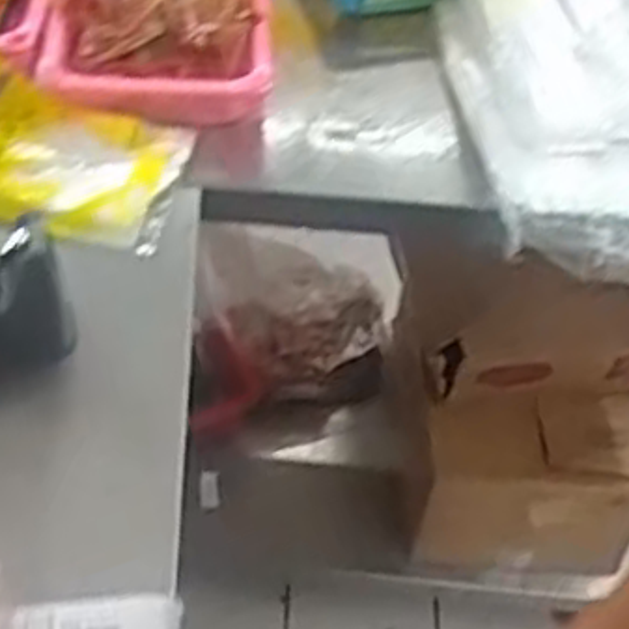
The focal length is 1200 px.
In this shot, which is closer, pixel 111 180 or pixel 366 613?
pixel 111 180

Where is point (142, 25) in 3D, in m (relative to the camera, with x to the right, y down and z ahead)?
(-0.143, -0.243, 0.988)

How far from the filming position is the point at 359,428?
1.579 metres

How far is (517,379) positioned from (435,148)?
38.5 cm

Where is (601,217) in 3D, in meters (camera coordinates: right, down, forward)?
(0.222, -0.076, 0.967)

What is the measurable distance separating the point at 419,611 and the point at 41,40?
0.942 metres

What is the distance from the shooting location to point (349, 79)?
106.4cm

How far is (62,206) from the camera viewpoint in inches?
35.87

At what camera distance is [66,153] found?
36.96 inches

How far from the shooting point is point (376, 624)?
62.77 inches

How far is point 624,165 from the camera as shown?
100.6 cm

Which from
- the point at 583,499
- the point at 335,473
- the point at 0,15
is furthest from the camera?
the point at 335,473

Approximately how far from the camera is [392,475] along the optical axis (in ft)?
5.283

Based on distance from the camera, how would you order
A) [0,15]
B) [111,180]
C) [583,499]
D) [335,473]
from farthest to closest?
[335,473]
[583,499]
[0,15]
[111,180]

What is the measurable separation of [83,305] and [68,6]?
0.314 m

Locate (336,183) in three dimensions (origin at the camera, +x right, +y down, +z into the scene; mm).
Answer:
(18, -110, 1014)

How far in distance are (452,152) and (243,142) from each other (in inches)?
7.71

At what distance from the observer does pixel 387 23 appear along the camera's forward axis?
1106mm

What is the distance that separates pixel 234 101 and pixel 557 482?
1.958 ft

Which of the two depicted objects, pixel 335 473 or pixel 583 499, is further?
pixel 335 473

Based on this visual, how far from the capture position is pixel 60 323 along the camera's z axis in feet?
2.638

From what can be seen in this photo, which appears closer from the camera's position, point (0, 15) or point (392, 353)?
point (0, 15)

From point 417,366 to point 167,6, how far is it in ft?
2.438
